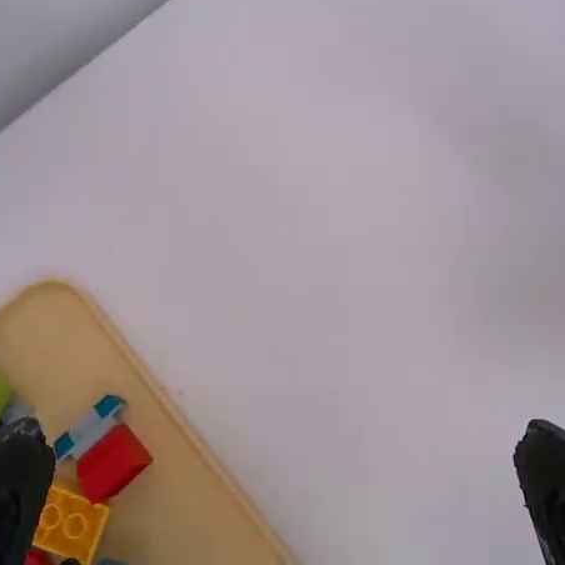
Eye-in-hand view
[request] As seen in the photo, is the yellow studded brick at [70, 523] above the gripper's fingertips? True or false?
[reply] False
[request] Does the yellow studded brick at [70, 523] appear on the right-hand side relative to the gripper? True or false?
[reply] False
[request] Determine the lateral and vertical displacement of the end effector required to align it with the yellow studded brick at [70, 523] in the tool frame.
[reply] Left by 4.8 inches, down by 7.1 inches
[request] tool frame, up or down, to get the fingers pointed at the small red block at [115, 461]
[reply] Down
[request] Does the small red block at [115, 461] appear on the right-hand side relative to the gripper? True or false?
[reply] False
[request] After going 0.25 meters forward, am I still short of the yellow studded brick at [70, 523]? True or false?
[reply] False
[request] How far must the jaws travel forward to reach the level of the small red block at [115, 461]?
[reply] About 5.3 inches
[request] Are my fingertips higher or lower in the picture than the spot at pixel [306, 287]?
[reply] Lower
